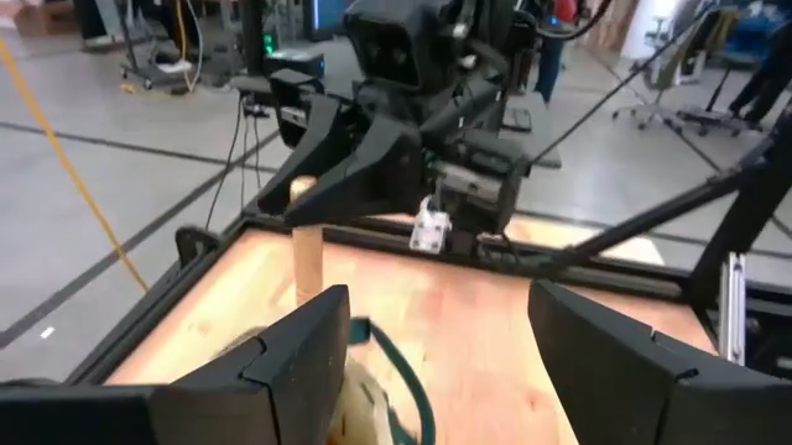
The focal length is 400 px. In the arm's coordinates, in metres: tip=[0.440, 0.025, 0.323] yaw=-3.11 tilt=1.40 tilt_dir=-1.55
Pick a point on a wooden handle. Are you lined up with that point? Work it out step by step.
Wooden handle: at (306, 235)
Spot straight below the gripper: below the image
Offset right in the image ~ -0.055 m
Offset up in the image ~ 0.092 m
Image right, in the arm's axes = (cos(yaw), sin(yaw)) = (cos(-3.11), sin(-3.11)) = (-1.000, -0.032)
Image up, in the arm's axes = (-sin(yaw), cos(yaw)) = (0.032, -1.000)
Move = offset right * image right + offset up * image up = -0.055 * (-1.000, -0.032) + 0.092 * (0.032, -1.000) = (0.058, -0.090) m
Goal = tip + move = (0.440, 0.025) + (0.058, -0.090) = (0.498, -0.065) m
Length of the move = sqrt(0.058**2 + (-0.090)**2) = 0.107 m
Lined up (within 0.02 m)? 0.107 >= 0.02, so no
